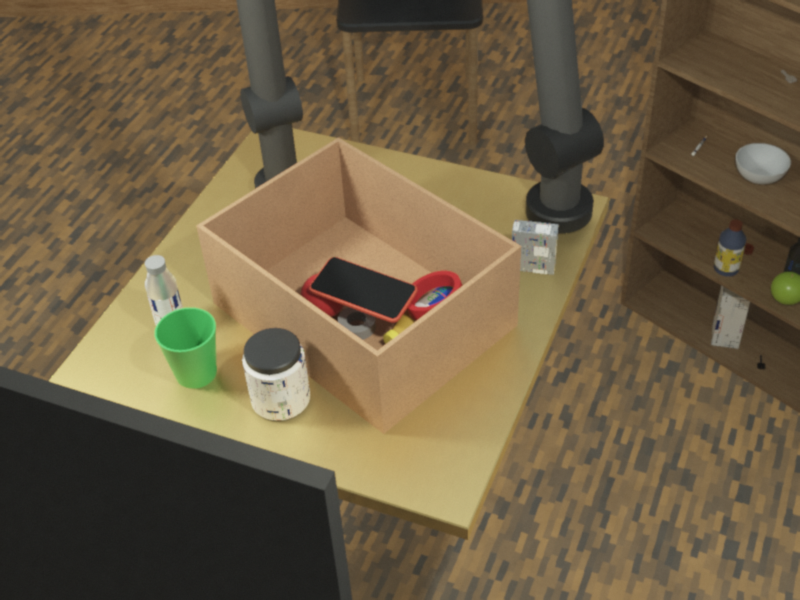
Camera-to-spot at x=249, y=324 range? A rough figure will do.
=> ~181cm
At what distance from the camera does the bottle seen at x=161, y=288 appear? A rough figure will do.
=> ~174cm
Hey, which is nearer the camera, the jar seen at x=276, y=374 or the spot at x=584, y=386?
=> the jar seen at x=276, y=374
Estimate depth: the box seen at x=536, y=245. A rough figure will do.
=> ~184cm
